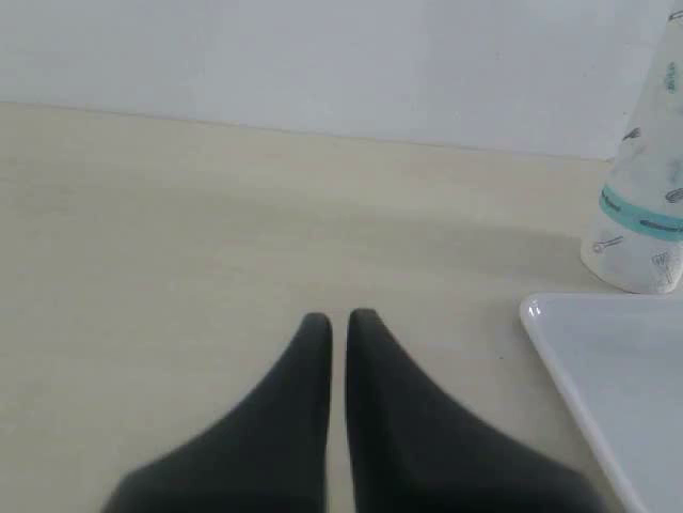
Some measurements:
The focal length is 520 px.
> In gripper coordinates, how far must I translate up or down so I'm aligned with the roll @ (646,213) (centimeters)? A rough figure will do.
Down 6 cm.
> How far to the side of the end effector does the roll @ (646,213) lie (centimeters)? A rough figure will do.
Right 24 cm.
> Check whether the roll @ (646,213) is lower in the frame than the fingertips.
No.
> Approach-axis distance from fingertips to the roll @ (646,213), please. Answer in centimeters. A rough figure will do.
29 cm.
